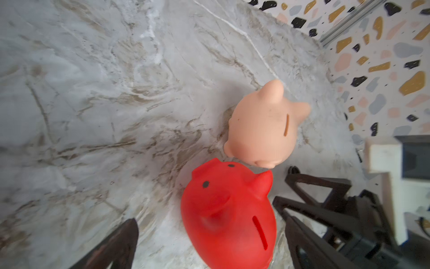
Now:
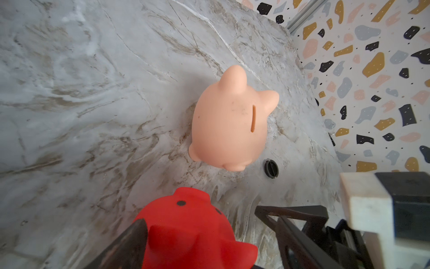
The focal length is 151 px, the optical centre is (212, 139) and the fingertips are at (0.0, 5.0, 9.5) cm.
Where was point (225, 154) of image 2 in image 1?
[258, 152]
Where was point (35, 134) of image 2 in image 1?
[120, 121]
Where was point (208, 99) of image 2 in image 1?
[249, 105]
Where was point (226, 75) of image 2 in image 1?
[266, 87]
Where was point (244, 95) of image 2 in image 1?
[280, 105]
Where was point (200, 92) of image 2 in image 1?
[239, 98]
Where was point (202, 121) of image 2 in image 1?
[241, 123]
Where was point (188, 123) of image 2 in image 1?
[224, 124]
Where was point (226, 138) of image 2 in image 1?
[262, 139]
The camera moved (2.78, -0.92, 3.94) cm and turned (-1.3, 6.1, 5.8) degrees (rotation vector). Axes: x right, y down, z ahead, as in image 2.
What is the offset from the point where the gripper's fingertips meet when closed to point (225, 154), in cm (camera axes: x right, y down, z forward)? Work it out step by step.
Match in image 1: (258, 152)
Lens distortion: small
With the camera's turn undone = (258, 152) rotated by (1.3, -6.1, -5.8) degrees = (242, 144)
Disparity in x = 242 - 225 = 17 px
Pixels from centre = 242 - 212 = 30 px
Depth = (focal length * move right - pixels from centre * move ahead) / disparity = (151 * 2.78 - 30 * 3.94) / 17 = (419.78 - 118.2) / 17 = 301.58 / 17 = 17.7 cm
Right of the camera = (x - centre x) * depth / focal length = (225 - 212) * 17.7 / 151 = 1.5 cm
Down from the camera = (y - centre y) * depth / focal length = (154 - 139) * 17.7 / 151 = 1.8 cm
Offset = (right, down, depth) - fingertips = (1.5, 1.8, 17.7) - (0.0, 5.0, 9.5) = (1.5, -3.2, 8.2) cm
Would the fingertips close on that exact spot? no
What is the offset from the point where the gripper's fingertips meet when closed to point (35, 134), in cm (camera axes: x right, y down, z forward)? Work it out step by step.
Match in image 1: (120, 121)
Lens distortion: small
With the camera's turn undone = (120, 121) rotated by (1.3, -6.1, -5.8) degrees = (94, 127)
Disparity in x = 94 - 35 = 59 px
Pixels from centre = 94 - 212 = -118 px
Depth = (focal length * move right - pixels from centre * move ahead) / disparity = (151 * 2.78 - (-118) * 3.94) / 59 = (419.78 - (-464.92)) / 59 = 884.7 / 59 = 15.0 cm
Right of the camera = (x - centre x) * depth / focal length = (35 - 212) * 15.0 / 151 = -17.6 cm
Down from the camera = (y - centre y) * depth / focal length = (134 - 139) * 15.0 / 151 = -0.5 cm
Offset = (right, down, depth) - fingertips = (-17.6, -0.5, 15.0) - (0.0, 5.0, 9.5) = (-17.6, -5.5, 5.5) cm
Would the fingertips close on that exact spot? no
